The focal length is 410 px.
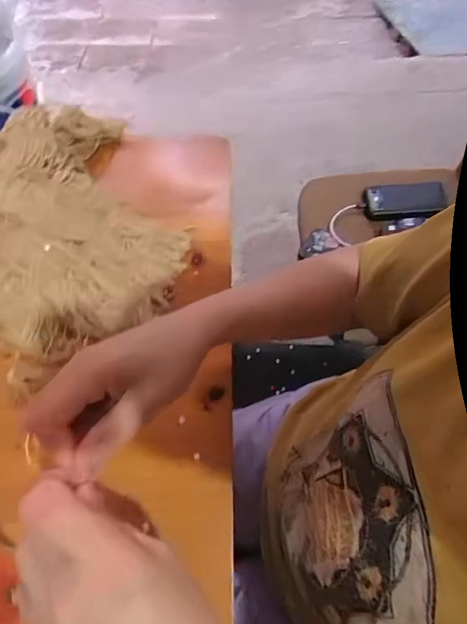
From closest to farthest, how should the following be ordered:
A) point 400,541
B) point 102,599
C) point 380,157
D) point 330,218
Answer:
point 102,599
point 400,541
point 330,218
point 380,157

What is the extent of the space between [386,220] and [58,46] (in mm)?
1735

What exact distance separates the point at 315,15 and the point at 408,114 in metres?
1.028

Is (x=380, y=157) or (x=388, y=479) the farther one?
(x=380, y=157)

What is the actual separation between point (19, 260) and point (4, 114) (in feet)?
3.368

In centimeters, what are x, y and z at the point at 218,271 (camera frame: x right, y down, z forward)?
(-1.6, -4.3, 44.0)

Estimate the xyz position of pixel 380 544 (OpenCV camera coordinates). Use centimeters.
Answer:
(9.0, 14.2, 25.3)

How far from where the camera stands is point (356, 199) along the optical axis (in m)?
0.823

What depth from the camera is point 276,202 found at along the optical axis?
128.7 cm

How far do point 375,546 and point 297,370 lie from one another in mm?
408

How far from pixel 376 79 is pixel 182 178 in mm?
857

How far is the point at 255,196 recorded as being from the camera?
1.267m

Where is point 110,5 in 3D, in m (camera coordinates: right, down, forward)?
(-0.593, -1.482, 2.005)

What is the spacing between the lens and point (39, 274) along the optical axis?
15.81 inches

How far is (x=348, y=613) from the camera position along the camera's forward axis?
0.254 meters

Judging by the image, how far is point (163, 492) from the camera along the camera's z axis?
0.350m

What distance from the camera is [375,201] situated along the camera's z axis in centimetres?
81.8

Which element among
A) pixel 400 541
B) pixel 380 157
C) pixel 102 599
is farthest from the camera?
pixel 380 157

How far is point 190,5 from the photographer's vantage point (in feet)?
6.675

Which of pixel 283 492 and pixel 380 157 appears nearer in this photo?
pixel 283 492

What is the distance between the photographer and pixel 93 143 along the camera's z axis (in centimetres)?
49.8

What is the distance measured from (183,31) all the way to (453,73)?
3.958 ft

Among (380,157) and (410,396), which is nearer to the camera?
(410,396)
